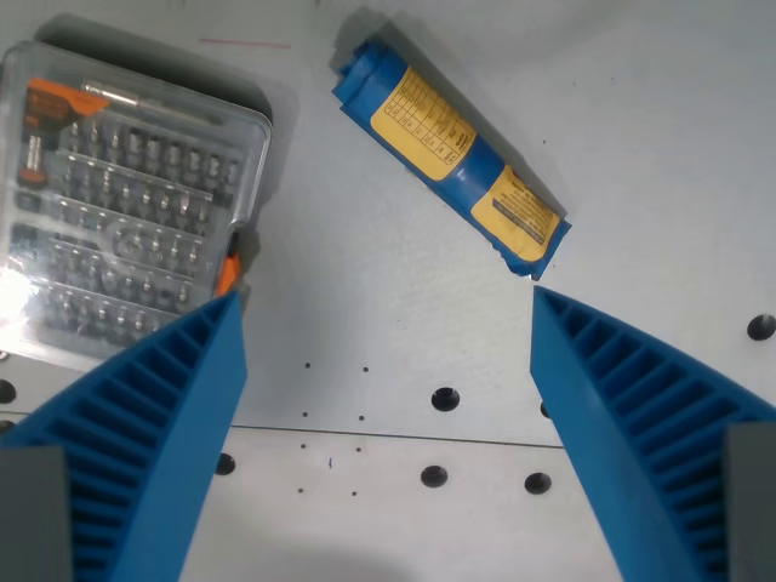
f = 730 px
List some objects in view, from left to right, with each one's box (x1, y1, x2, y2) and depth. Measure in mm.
- clear plastic screwdriver set: [0, 42, 272, 369]; 387 mm
- blue battery pack: [333, 40, 570, 280]; 359 mm

